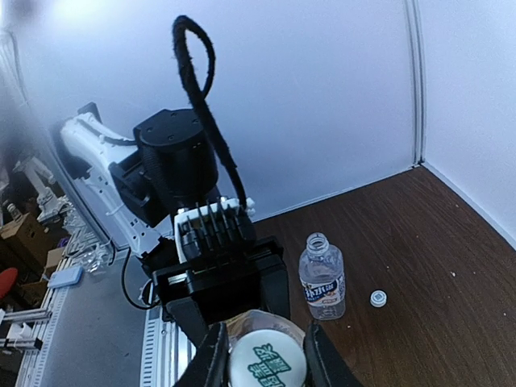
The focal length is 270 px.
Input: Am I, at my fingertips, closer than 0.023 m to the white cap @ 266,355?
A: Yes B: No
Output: A
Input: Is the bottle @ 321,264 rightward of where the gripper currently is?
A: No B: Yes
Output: B
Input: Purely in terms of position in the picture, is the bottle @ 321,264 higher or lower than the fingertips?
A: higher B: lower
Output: A
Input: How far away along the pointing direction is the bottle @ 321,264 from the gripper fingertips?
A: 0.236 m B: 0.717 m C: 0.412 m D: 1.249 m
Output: A
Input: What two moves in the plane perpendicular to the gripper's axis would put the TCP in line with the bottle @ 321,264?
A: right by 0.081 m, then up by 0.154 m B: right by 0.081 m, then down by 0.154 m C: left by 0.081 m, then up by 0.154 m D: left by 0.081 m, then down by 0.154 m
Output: B
